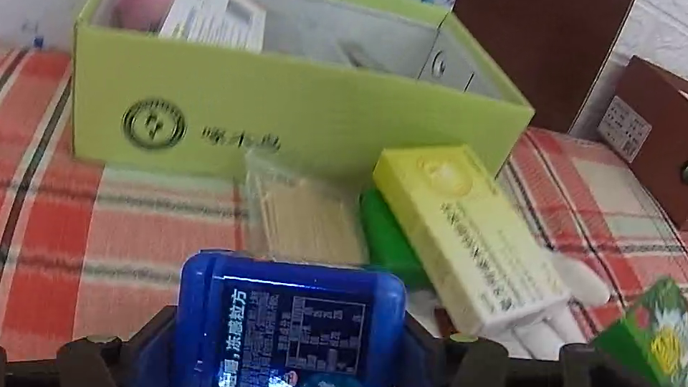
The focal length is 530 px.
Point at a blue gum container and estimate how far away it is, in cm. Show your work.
Position in the image: (283, 370)
Opposite edges: (173, 347), (395, 376)
Apparent size = √((395 − 173)² + (376 − 347)²) = 224 px
Physical size ≈ 5.2 cm
Depth = focal length × physical size ÷ apparent size = 530 × 5.2 ÷ 224 = 12.3 cm
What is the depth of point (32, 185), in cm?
27.1
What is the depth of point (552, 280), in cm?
25.2
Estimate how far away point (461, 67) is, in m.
0.394
